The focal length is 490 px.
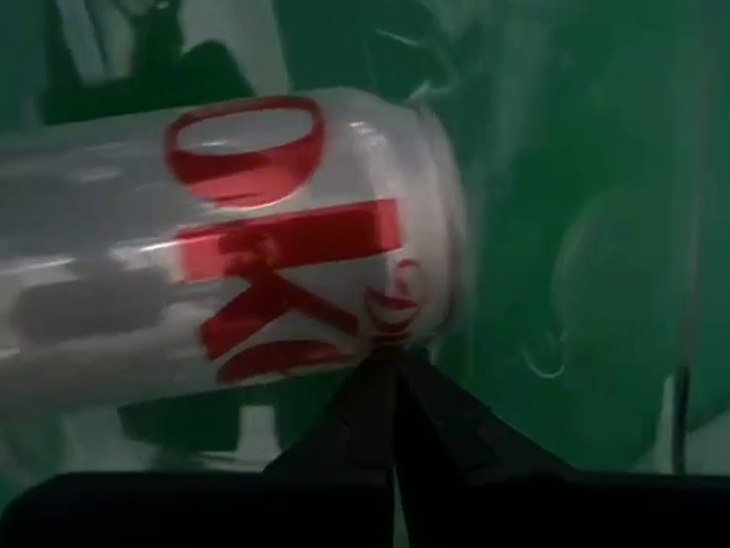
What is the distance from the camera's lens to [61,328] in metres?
0.10

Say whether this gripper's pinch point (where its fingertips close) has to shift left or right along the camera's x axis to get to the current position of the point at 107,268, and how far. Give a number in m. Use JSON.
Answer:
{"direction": "left", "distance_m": 0.058}

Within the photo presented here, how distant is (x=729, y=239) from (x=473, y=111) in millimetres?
98

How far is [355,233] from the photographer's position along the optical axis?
10.4 centimetres

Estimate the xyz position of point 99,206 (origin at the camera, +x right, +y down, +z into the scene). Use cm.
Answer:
(-5.5, -1.4, 9.9)

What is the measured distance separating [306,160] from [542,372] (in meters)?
0.11

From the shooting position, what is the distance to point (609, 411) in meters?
0.17

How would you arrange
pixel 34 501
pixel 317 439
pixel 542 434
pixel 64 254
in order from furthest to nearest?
pixel 542 434
pixel 64 254
pixel 317 439
pixel 34 501

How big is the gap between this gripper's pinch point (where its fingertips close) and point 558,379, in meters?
0.09

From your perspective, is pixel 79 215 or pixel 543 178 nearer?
pixel 79 215

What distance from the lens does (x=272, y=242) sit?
0.338ft

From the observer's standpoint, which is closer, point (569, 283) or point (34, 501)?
point (34, 501)

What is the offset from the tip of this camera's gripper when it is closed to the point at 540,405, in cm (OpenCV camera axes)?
(5.4, 2.5, 5.9)

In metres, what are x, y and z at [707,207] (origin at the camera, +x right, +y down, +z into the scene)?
(0.117, -0.023, 0.174)

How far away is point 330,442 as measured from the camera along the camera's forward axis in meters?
0.06

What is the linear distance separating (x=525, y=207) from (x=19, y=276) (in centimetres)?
14.6

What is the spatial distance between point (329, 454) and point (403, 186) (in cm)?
6.1

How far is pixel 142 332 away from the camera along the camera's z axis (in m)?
0.10

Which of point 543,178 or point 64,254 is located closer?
point 64,254

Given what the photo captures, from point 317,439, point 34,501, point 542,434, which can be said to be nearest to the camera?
point 34,501

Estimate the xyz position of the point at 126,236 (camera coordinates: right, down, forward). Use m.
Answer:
(-0.049, -0.008, 0.099)

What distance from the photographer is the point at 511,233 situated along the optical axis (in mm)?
169

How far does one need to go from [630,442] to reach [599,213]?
0.08 meters

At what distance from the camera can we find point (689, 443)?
6.69 inches

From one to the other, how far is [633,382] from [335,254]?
12.4 centimetres

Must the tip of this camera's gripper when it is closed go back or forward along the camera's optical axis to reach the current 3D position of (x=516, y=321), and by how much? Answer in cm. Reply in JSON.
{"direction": "forward", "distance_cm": 5.9}

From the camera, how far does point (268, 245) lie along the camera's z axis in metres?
0.10
